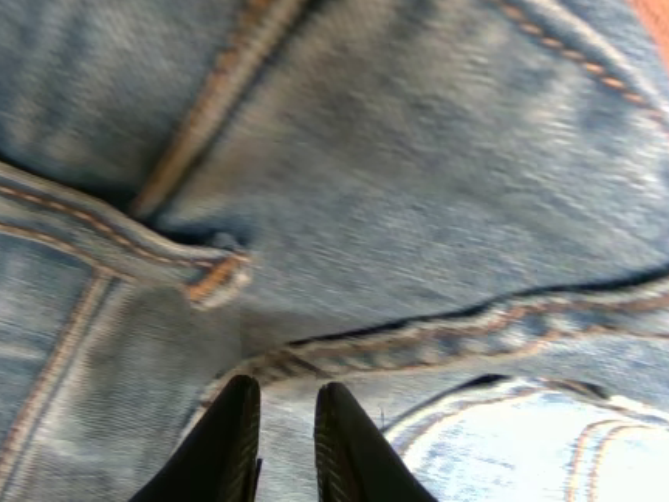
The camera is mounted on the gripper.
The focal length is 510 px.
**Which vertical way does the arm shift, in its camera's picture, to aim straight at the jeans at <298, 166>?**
up

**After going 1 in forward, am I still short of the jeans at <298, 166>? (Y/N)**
Y

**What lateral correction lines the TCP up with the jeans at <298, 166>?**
0.1 in right

